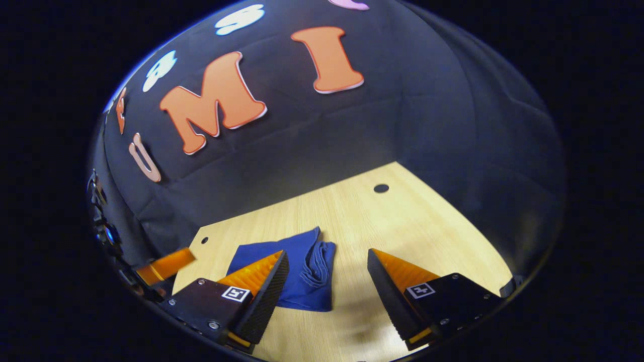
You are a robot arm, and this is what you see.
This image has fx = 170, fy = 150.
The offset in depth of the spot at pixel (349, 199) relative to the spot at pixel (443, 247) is 24.0 centimeters.
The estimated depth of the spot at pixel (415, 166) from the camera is 56.7 centimeters.
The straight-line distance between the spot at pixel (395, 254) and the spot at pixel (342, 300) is 13.9 centimeters.
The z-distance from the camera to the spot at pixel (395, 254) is 25.9 centimeters.
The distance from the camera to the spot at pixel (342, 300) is 20.8 centimeters.
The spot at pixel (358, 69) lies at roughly 34.1 centimeters from the camera.
